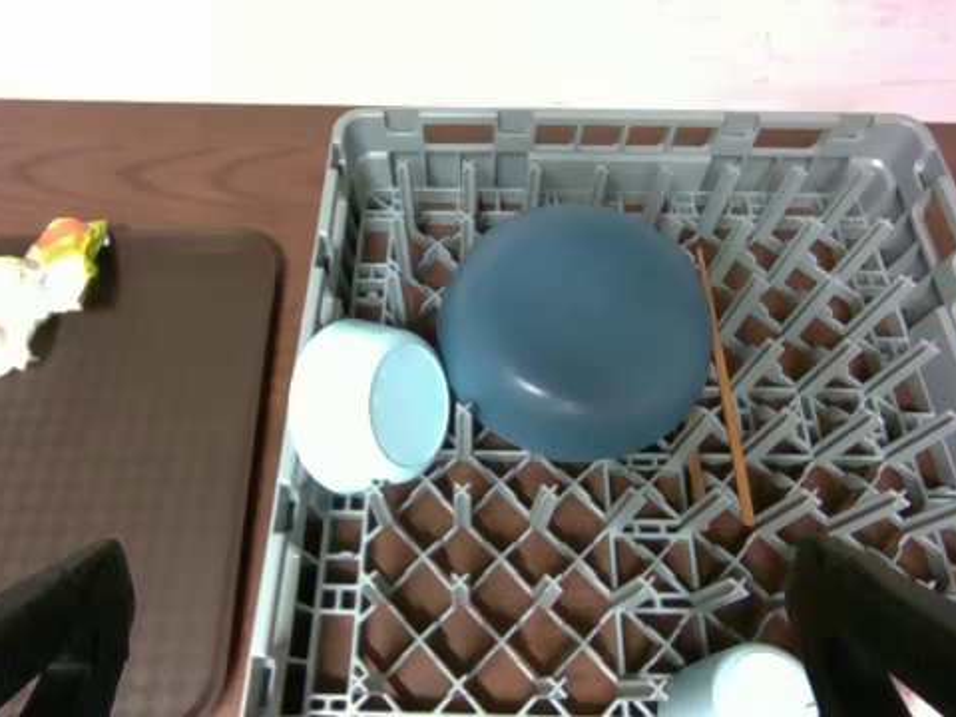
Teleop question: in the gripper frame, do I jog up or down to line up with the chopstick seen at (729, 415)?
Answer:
down
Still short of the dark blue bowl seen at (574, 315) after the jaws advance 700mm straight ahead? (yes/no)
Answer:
No.
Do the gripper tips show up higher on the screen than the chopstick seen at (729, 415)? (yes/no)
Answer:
No.
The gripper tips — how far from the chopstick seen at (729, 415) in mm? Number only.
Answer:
439
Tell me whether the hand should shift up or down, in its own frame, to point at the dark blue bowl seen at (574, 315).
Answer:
down
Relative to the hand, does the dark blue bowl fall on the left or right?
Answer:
right
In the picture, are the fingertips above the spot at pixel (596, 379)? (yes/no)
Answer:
No.
